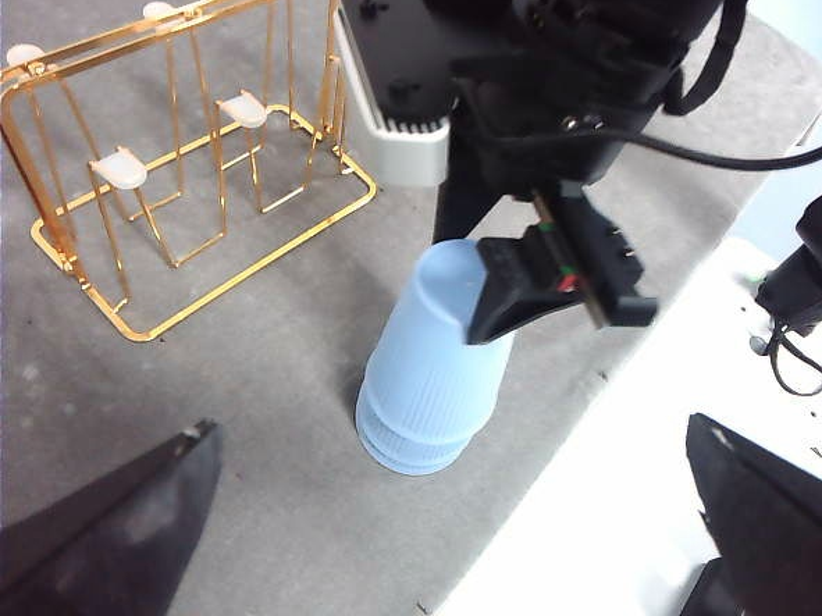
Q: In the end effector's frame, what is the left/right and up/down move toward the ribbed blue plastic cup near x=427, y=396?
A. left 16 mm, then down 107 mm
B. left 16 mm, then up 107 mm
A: A.
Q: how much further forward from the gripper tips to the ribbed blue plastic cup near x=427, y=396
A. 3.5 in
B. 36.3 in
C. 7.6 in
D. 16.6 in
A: C.
